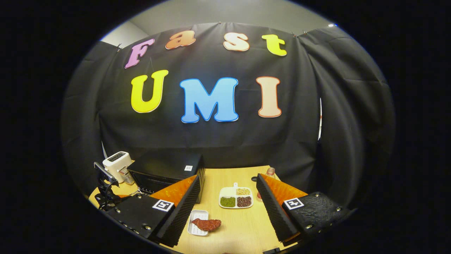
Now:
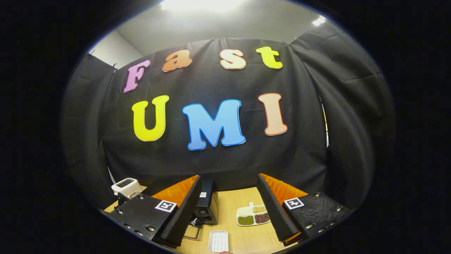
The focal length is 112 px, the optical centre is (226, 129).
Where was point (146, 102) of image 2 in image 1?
[145, 76]
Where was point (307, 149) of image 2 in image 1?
[299, 138]
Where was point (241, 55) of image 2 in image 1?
[245, 39]
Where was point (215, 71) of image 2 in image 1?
[217, 51]
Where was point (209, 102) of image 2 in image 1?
[207, 78]
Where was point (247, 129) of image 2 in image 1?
[241, 107]
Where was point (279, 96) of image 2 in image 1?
[277, 81]
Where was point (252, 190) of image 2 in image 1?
[239, 171]
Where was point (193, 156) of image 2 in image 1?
[185, 129]
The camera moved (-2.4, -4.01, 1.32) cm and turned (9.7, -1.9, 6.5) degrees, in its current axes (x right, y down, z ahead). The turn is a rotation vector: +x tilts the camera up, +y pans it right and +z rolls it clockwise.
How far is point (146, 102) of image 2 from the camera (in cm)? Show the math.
In image 1: (145, 76)
Lens distortion: too large to triangulate
Depth ≈ 57.8 cm
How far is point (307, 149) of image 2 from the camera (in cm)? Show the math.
In image 1: (299, 138)
Lens distortion: too large to triangulate
Depth ≈ 61.1 cm
